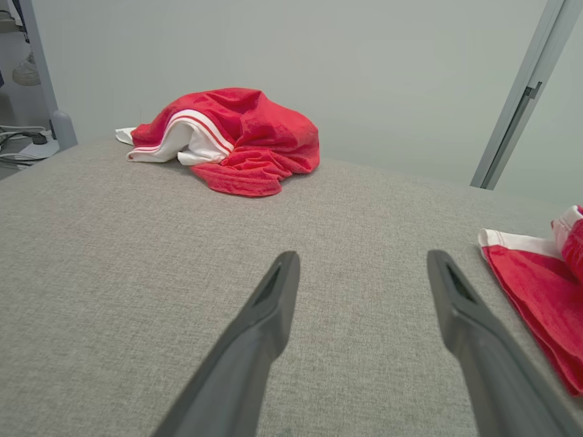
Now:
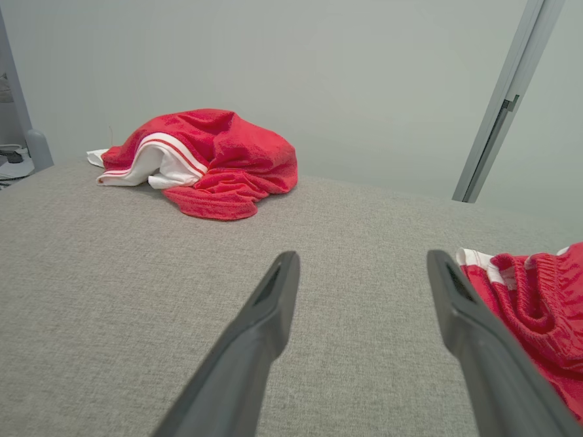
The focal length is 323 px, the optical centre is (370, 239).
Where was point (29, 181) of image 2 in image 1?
[61, 156]
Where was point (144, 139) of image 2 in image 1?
[174, 115]
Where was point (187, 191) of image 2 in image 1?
[215, 168]
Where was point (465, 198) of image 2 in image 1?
[484, 184]
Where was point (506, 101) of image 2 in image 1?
[528, 88]
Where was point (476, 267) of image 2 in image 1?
[499, 247]
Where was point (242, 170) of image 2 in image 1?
[268, 148]
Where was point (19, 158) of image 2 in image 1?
[44, 140]
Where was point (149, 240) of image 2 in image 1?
[179, 212]
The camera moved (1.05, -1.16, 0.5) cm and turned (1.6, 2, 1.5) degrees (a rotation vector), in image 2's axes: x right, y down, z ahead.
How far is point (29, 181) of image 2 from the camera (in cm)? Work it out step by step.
Match in image 1: (61, 156)
Lens distortion: too large to triangulate
Estimated depth ≈ 32.7 cm
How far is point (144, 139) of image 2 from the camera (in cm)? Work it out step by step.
Match in image 1: (174, 115)
Lens distortion: too large to triangulate
Estimated depth ≈ 29.9 cm
